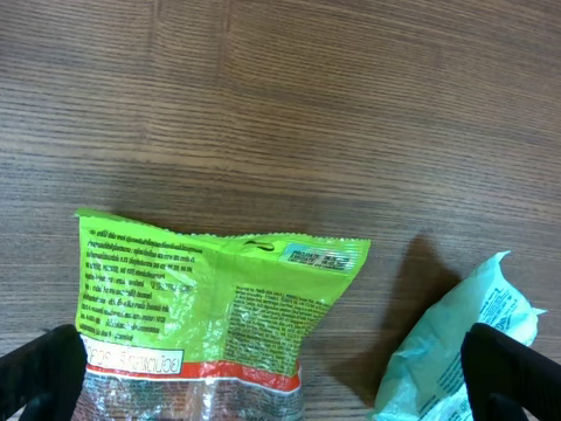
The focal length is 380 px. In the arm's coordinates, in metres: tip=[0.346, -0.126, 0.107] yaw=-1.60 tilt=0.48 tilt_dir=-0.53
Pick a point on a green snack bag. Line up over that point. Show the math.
Green snack bag: pixel (217, 294)
Going straight down, the gripper lands at: (227, 273)
Error right in the picture ≈ -0.005 m
Error up in the picture ≈ -0.010 m
Picture right, in the arm's axes = (cos(yaw), sin(yaw)) = (cos(-1.60), sin(-1.60)) = (-0.029, -1.000)
Picture up, in the arm's axes = (-sin(yaw), cos(yaw)) = (1.000, -0.029)
Move = error right × picture right + error up × picture up = -0.005 × (-0.029, -1.000) + (-0.010) × (1.000, -0.029) = (-0.010, 0.005) m
New position = tip + move = (0.346, -0.126) + (-0.010, 0.005) = (0.336, -0.121) m
Length of the move = √((-0.010)² + 0.005²) = 0.011 m
Lined up to begin with (within 0.02 m)? 0.011 < 0.02, so yes
